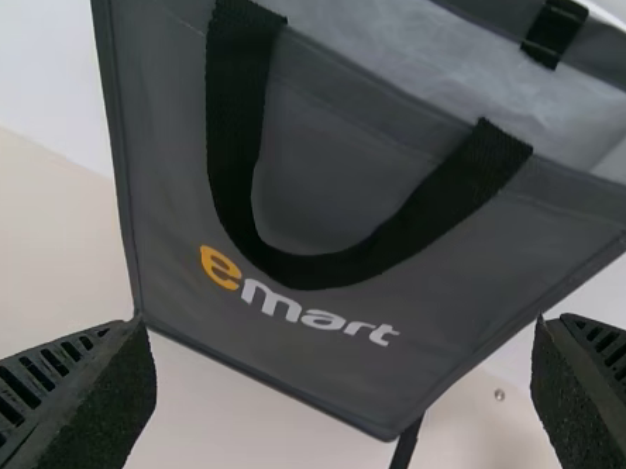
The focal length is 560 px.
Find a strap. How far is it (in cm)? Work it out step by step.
Location: (561, 16)
Edges: (535, 21), (571, 40)
Apparent size = √((571 − 535)² + (40 − 21)²) = 41 px
Real size ≈ 2.4 cm
Depth = focal length × real size ÷ apparent size = 560 × 2.4 ÷ 41 = 32.8 cm
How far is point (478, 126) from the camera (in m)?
0.223
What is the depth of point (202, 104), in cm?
27.1
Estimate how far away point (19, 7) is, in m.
0.472
